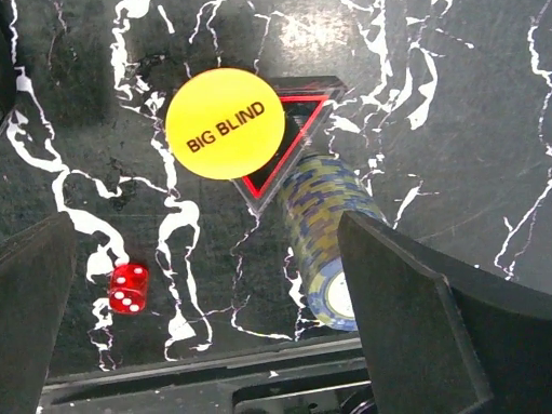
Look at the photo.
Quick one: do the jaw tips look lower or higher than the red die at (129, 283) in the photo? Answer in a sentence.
In the photo, the jaw tips appear higher than the red die at (129, 283).

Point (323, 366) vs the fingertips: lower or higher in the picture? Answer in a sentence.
Point (323, 366) is lower in the picture.

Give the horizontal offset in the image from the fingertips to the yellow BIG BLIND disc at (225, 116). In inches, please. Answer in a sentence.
To be in line with the yellow BIG BLIND disc at (225, 116), the fingertips should slide 0.5in right.

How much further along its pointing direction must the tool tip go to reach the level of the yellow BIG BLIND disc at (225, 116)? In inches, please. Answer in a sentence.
The forward offset of the yellow BIG BLIND disc at (225, 116) from the gripper's fingertips along the gripper's axis is 2.0in.

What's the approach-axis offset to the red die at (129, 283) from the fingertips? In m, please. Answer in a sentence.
Projected onto the approach axis, the distance from the fingertips to the red die at (129, 283) comes to 0.017m.

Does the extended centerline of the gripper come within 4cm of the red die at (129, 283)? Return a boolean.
false

